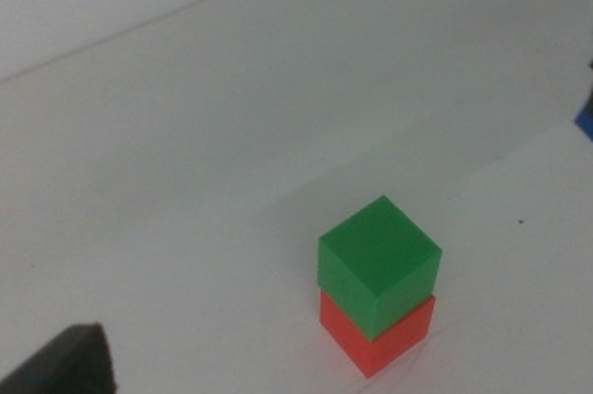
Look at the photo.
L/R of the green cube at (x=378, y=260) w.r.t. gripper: right
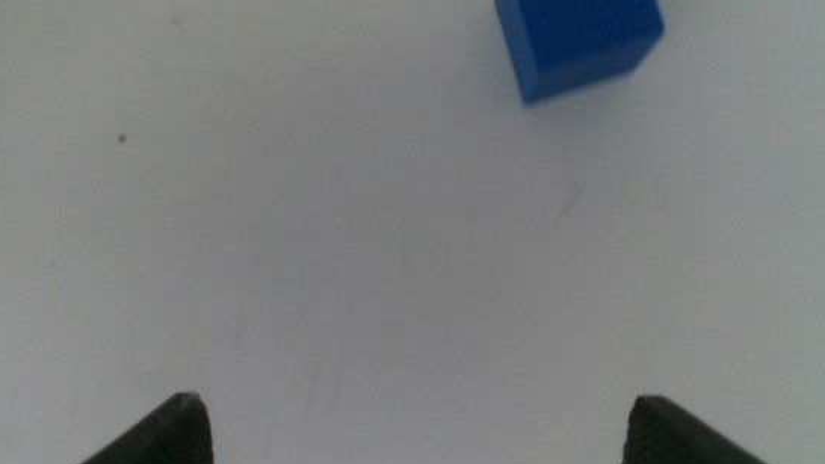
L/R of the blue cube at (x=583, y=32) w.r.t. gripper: right
